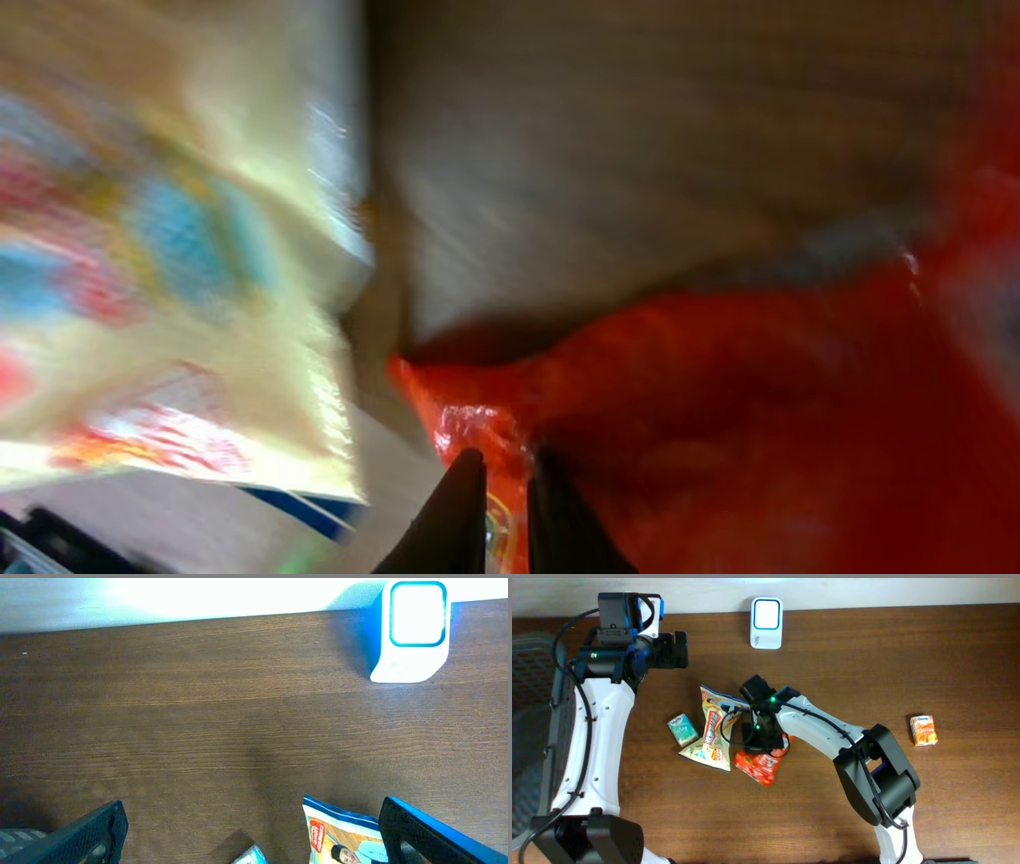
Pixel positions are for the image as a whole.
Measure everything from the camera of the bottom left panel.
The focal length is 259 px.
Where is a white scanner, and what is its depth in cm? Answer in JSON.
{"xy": [413, 630], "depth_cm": 33.8}
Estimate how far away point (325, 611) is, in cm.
43.4
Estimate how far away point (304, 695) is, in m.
0.392
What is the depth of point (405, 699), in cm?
38.8
